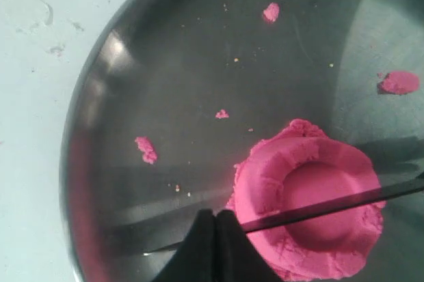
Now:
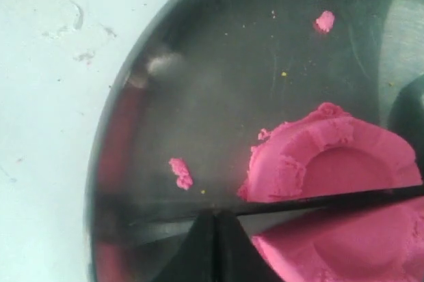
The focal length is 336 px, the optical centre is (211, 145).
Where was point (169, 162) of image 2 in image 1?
[135, 141]
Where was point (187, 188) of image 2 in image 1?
[152, 162]
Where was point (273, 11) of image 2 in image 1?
[224, 5]
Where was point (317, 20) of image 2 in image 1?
[264, 11]
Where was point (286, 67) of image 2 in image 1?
[237, 54]
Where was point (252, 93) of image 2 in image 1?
[208, 77]
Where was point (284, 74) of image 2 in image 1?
[236, 60]
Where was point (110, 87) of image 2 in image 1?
[79, 75]
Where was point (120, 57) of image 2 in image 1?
[88, 48]
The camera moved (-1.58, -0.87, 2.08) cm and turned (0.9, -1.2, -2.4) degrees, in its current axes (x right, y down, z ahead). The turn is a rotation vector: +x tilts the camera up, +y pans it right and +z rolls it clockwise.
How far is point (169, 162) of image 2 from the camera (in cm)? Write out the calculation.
Same point in image 1: (135, 141)
Lens distortion: small
With the camera's turn undone = (135, 141) rotated by (-0.9, 1.2, 2.4) degrees = (142, 143)
Shift in x = 142 - 169 = -27 px
Pixels from centre = 142 - 211 = -69 px
Depth = (focal length · move right - pixels from centre · move ahead) / shift = (336 · (-1.58) - (-69) · 2.08) / (-27) = (-530.88 - (-143.52)) / (-27) = -387.36 / (-27) = 14.3 cm
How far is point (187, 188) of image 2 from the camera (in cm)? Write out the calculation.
Same point in image 1: (152, 162)
Lens distortion: small
With the camera's turn undone = (152, 162) rotated by (-0.9, 1.2, 2.4) degrees = (158, 165)
Shift in x = 158 - 187 = -29 px
Pixels from centre = 158 - 211 = -53 px
Depth = (focal length · move right - pixels from centre · move ahead) / shift = (336 · (-1.58) - (-53) · 2.08) / (-29) = (-530.88 - (-110.24)) / (-29) = -420.64 / (-29) = 14.5 cm
